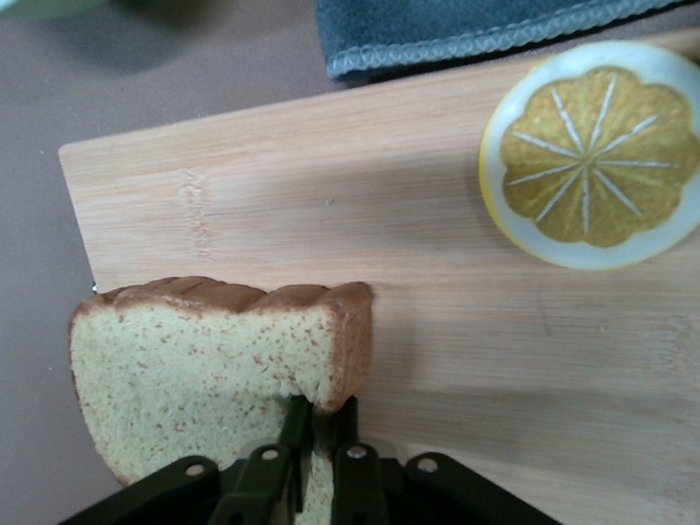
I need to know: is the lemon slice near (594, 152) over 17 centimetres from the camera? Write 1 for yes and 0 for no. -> 0
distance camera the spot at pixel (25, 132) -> around 20.2 centimetres
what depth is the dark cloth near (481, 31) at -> around 12.1 centimetres
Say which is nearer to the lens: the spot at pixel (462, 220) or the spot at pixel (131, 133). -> the spot at pixel (462, 220)
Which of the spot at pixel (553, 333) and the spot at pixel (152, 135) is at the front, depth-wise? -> the spot at pixel (553, 333)
